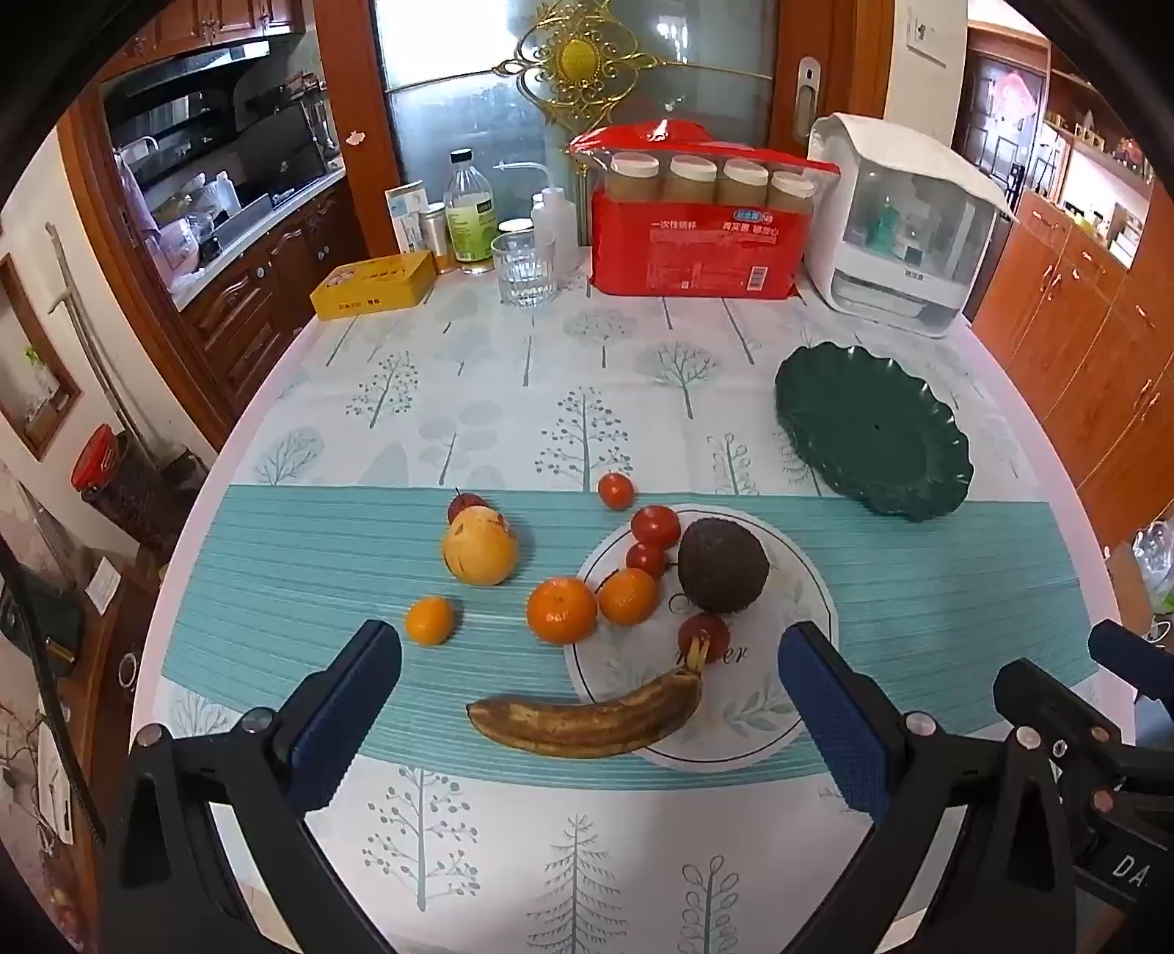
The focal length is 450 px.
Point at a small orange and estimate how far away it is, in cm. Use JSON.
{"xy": [560, 607], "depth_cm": 28.0}
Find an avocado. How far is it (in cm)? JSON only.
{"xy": [723, 564], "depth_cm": 28.0}
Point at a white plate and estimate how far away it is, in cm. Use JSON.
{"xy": [743, 720], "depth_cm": 26.1}
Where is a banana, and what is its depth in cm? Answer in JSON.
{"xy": [625, 723], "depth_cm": 23.5}
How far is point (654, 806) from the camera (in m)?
0.232
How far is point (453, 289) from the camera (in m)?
0.591
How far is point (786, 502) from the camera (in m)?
0.361
